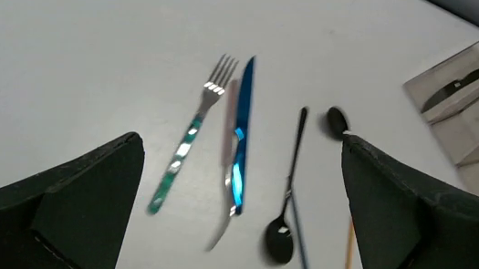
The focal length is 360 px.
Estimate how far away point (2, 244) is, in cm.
6.8
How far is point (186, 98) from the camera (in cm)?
45.5
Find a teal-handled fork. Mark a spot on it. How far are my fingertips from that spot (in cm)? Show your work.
Where the fingertips would meet: at (241, 141), depth ~ 14.9 cm
Teal-handled fork: at (225, 67), depth ~ 48.9 cm
Forward = object depth - fingertip depth = 48.9 - 14.9 = 34.0 cm
Right of the fingertips ~ -3.3 cm
Down from the fingertips ~ -6.2 cm
Distance = sqrt(forward**2 + right**2 + down**2) = sqrt(34.0**2 + (-3.3)**2 + (-6.2)**2) = 34.7 cm
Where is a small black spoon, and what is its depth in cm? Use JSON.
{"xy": [277, 232], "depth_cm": 41.9}
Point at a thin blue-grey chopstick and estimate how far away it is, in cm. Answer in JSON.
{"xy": [294, 202], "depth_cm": 45.5}
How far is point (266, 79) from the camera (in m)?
0.506
